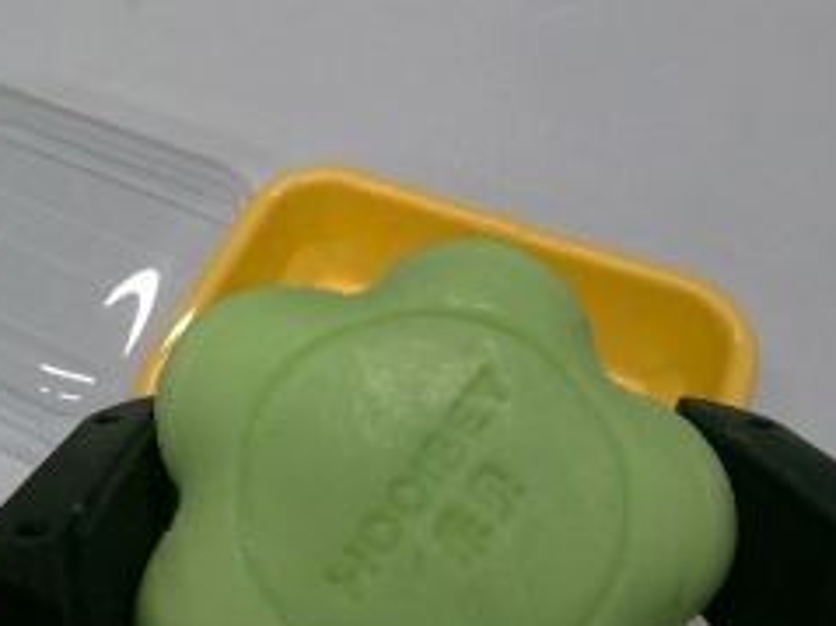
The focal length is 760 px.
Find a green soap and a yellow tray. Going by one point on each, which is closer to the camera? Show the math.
Green soap: pixel (452, 533), depth ≈ 6.9 cm
Yellow tray: pixel (334, 222), depth ≈ 20.8 cm
Comparison: 6.9 < 20.8
Answer: green soap
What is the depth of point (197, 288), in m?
0.186
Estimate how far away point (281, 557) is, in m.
0.070
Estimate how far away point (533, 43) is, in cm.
27.2
